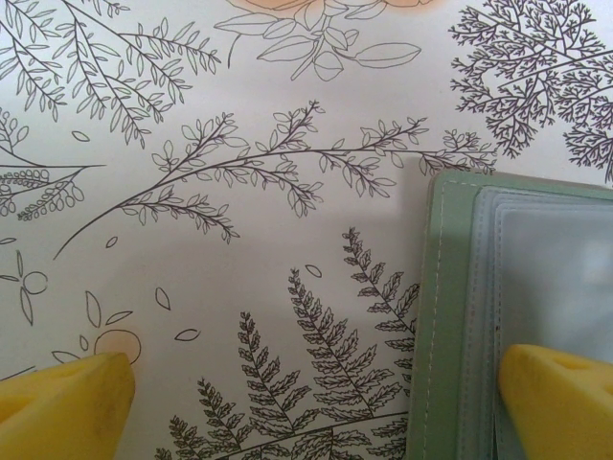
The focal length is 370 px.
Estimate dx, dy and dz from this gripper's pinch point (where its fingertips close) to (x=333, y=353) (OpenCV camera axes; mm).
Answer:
(5, -1, 8)

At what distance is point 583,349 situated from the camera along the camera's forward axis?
3.79 inches

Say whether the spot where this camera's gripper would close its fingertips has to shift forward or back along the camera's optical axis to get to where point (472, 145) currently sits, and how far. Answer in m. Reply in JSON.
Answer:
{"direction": "forward", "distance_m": 0.017}

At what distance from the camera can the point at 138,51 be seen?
0.377 feet

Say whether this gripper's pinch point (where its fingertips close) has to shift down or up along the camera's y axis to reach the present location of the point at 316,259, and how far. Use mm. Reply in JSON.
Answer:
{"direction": "up", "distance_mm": 26}

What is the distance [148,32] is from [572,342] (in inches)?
5.94

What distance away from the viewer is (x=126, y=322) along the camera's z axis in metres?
0.10

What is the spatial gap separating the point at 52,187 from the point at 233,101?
0.06m

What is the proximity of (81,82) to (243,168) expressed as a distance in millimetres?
57

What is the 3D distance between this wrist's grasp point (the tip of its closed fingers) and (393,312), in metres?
0.03

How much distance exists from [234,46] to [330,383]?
10.4 centimetres

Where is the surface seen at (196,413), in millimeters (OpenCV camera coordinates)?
(-30, 49, 99)

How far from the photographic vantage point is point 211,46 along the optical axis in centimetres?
11.5

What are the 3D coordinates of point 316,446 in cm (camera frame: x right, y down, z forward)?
(0.2, 5.7, 9.8)

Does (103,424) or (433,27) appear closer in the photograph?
(103,424)

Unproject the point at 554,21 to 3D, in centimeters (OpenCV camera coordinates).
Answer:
(7.8, -6.6, 11.7)

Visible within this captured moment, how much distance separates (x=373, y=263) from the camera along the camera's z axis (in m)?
0.11

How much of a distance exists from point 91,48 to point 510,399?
0.507 ft

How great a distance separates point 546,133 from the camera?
0.11m

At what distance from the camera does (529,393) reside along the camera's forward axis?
0.08 metres

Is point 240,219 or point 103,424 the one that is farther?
point 240,219

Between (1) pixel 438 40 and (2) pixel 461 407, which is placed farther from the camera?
(1) pixel 438 40

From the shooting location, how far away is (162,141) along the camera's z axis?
11.1 centimetres

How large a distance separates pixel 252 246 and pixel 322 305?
0.03 m

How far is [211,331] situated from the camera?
10.3 centimetres
